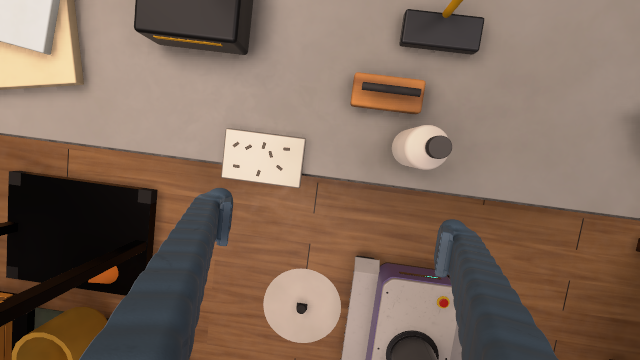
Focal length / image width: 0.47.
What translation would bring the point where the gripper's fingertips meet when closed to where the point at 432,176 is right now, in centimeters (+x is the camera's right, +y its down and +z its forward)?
(20.6, -5.2, 30.7)

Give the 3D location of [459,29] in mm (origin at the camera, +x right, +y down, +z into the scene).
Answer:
(247, -267, 554)

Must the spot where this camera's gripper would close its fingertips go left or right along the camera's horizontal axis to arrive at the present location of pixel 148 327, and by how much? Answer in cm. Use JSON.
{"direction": "left", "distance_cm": 6.0}

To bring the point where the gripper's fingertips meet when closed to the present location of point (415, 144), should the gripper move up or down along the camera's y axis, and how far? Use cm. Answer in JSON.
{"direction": "up", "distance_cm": 9.9}

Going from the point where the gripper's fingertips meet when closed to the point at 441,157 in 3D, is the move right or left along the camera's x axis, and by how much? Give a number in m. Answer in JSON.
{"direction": "right", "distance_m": 0.153}

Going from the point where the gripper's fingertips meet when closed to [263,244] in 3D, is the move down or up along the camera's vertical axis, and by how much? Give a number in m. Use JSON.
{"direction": "down", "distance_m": 0.248}

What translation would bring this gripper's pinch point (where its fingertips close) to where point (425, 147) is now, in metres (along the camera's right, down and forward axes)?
(0.136, -0.091, 0.142)

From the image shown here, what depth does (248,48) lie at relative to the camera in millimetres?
596

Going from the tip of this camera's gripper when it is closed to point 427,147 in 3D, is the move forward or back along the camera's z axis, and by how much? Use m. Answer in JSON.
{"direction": "forward", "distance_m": 0.133}

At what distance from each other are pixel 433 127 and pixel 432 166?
0.059 meters

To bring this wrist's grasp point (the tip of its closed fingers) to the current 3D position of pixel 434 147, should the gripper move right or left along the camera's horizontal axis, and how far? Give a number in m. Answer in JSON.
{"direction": "right", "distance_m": 0.143}

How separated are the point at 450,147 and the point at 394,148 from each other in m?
0.154

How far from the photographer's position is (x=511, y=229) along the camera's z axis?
1.362 meters

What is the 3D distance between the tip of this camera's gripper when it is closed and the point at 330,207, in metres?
1.097

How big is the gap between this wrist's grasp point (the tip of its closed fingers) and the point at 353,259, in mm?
1163

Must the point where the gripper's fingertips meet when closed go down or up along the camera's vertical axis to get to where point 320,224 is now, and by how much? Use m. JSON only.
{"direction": "down", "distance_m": 0.154}

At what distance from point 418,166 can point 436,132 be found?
5.7 centimetres

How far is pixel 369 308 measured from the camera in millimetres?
1294

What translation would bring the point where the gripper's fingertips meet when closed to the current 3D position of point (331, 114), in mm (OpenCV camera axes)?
(10, -172, 306)

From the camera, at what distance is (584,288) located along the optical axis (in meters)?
1.371
